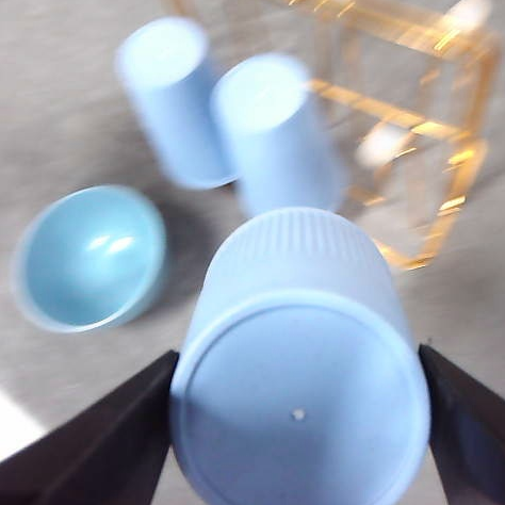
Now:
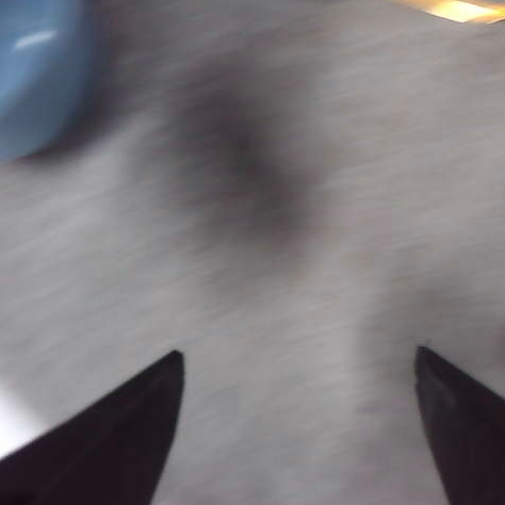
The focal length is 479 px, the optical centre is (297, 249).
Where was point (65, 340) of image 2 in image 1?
hidden
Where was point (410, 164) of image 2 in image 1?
hidden
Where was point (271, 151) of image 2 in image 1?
hidden
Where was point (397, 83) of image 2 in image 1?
hidden
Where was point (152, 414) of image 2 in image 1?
on the gripper
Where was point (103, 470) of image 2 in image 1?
on the gripper
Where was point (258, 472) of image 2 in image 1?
out of view
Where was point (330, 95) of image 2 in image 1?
hidden
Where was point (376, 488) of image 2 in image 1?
out of view
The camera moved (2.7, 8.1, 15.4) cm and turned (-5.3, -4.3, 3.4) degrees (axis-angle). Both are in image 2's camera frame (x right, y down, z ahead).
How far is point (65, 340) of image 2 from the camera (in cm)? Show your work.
Same point in image 1: hidden, so can't triangulate
Depth ≈ 23.5 cm
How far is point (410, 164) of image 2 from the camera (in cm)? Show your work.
Same point in image 1: hidden, so can't triangulate
Depth ≈ 21.3 cm
